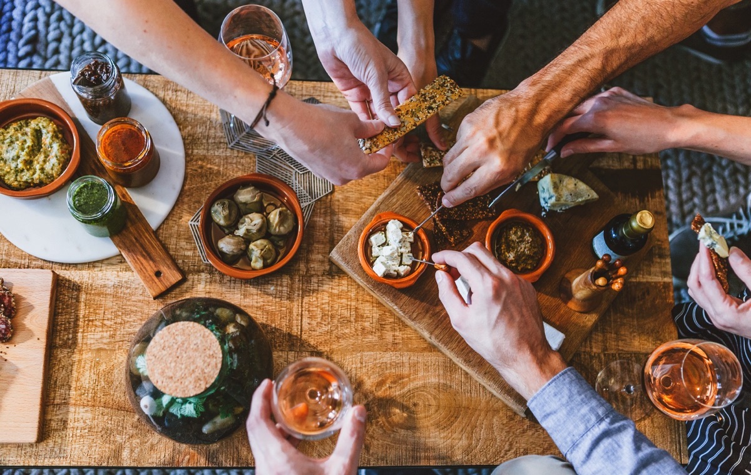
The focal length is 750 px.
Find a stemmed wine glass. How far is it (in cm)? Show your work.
Location: (674, 381)
Edge pixels: (596, 389), (742, 372)
Apparent size = √((742 − 596)² + (389 − 372)²) = 147 px
Physical size ≈ 18.0 cm
Distance from the camera = focal length × physical size ÷ apparent size = 750 × 18.0 ÷ 147 = 91.8 cm
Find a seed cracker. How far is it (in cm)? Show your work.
Location: (415, 112)
Edge pixels: (364, 152), (454, 82)
Apparent size = √((454 − 364)² + (152 − 82)²) = 114 px
Physical size ≈ 14.2 cm
Distance from the camera = focal length × physical size ÷ apparent size = 750 × 14.2 ÷ 114 = 93.4 cm
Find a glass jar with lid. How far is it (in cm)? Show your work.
Location: (196, 369)
Edge pixels: (151, 427), (243, 310)
Apparent size = √((243 − 151)² + (427 − 310)²) = 149 px
Physical size ≈ 16.0 cm
Distance from the camera = focal length × physical size ÷ apparent size = 750 × 16.0 ÷ 149 = 80.5 cm
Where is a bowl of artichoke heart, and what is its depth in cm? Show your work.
Location: (251, 225)
Edge pixels: (214, 267), (288, 185)
Apparent size = √((288 − 214)² + (267 − 185)²) = 110 px
Physical size ≈ 13.4 cm
Distance from the camera = focal length × physical size ÷ apparent size = 750 × 13.4 ÷ 110 = 91.4 cm
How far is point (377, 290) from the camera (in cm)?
93.8
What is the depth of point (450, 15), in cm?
122.1
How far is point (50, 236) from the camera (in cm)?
92.5
